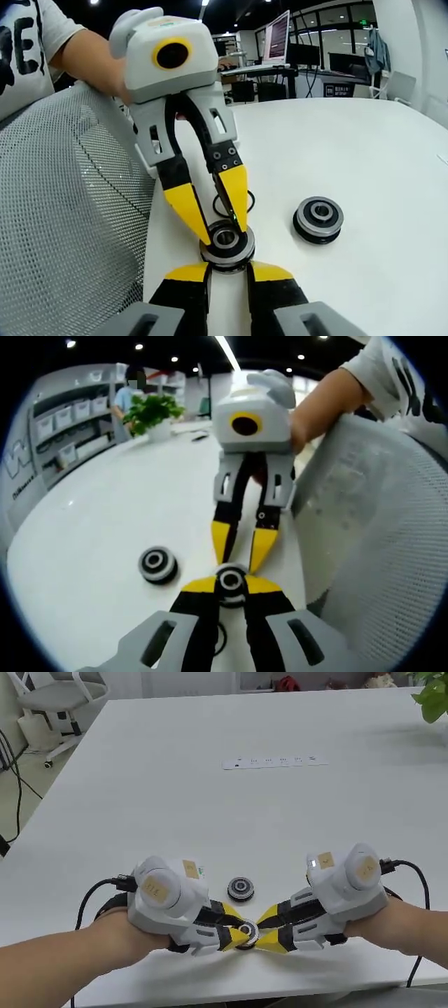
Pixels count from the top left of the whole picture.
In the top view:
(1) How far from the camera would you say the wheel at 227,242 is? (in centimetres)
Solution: Approx. 12.5 centimetres.
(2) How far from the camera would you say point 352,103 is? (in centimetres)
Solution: Approx. 48.5 centimetres.
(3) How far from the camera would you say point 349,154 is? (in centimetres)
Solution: Approx. 22.5 centimetres.
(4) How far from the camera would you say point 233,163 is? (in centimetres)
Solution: Approx. 13.1 centimetres.
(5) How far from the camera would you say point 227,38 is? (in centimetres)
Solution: Approx. 407.2 centimetres.
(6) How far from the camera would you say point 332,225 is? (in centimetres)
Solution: Approx. 11.8 centimetres.
